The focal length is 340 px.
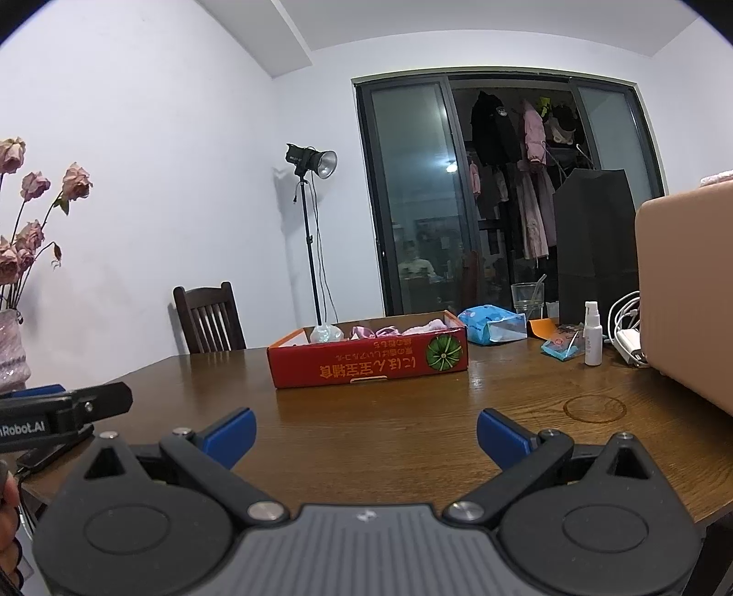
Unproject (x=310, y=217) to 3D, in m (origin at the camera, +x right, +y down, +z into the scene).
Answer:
(-0.351, -0.514, 2.098)

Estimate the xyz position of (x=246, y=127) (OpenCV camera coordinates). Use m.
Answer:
(-0.692, -1.014, 1.733)

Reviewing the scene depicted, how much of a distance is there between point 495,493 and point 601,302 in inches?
22.87

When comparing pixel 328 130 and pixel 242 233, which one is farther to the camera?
pixel 328 130

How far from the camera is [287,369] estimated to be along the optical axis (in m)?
0.535

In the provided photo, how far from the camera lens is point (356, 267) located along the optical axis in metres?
2.144

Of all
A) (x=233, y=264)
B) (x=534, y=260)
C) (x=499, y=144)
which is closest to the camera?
(x=233, y=264)

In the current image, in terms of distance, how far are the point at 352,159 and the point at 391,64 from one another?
824 millimetres

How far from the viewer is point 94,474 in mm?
56

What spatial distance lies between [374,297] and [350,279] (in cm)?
19.0

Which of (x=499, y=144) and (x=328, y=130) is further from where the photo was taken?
(x=499, y=144)

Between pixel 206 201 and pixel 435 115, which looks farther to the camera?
pixel 435 115

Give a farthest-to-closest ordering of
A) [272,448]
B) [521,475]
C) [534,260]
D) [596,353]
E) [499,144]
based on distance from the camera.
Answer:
[534,260] > [499,144] > [596,353] > [272,448] > [521,475]

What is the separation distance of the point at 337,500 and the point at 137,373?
0.858 metres

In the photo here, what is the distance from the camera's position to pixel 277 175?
2.145 meters

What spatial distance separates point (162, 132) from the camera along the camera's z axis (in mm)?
1030

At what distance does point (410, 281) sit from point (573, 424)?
2008 mm

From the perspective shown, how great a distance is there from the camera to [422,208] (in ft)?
7.225

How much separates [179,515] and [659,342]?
1.576ft

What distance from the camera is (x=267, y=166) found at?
1995mm

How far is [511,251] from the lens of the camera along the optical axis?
340.0 centimetres

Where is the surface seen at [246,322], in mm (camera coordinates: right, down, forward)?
(-588, 114, 1595)

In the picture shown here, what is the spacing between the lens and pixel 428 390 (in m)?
0.447
